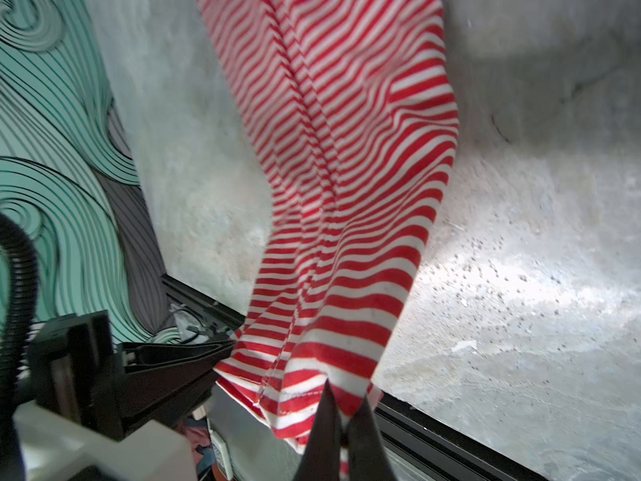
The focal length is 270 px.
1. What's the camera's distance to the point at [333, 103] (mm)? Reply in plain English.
From where the picture was taken, the point at [333, 103] is about 199 millimeters away.
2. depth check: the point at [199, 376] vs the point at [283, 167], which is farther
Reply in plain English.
Comparing how far the point at [199, 376] and the point at [283, 167] are from the camera, the farther is the point at [283, 167].
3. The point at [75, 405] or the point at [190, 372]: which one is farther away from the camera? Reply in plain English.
Checking the point at [75, 405] against the point at [190, 372], the farther from the camera turns out to be the point at [190, 372].
